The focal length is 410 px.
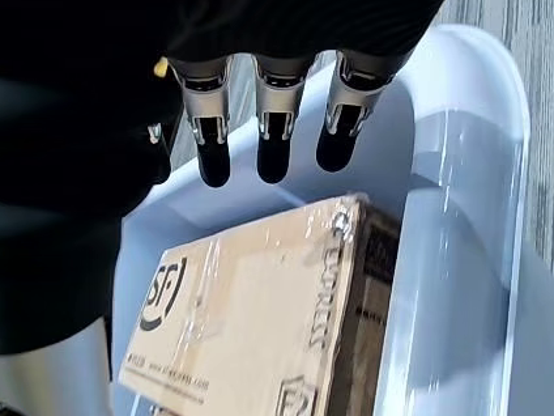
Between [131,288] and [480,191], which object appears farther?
[131,288]

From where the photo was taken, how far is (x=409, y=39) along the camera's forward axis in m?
0.085

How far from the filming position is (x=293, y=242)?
20.7cm

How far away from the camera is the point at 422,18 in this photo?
0.261 feet

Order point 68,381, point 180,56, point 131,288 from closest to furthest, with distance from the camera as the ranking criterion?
point 68,381 < point 180,56 < point 131,288

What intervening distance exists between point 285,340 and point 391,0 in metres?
0.146

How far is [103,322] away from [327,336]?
114mm

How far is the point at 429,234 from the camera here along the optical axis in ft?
0.348

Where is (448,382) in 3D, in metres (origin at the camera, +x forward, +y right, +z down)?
(0.091, 0.038, 0.039)

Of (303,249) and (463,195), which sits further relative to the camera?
(303,249)

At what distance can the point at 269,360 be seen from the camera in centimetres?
18.7

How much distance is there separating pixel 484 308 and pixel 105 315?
82mm

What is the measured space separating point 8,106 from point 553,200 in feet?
1.994

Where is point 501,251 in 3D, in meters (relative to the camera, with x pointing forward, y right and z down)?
(0.101, 0.053, 0.011)

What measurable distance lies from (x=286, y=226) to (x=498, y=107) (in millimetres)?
119

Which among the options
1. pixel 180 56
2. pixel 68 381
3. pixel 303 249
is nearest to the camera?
pixel 68 381

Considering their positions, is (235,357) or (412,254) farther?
(235,357)

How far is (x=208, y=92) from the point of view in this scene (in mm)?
132

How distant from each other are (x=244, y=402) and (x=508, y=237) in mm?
143

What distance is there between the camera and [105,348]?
0.221ft

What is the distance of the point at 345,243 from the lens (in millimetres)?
175

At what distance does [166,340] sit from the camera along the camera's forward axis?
0.290 metres

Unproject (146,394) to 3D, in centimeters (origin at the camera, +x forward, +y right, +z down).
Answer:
(28.9, -9.7, 13.8)
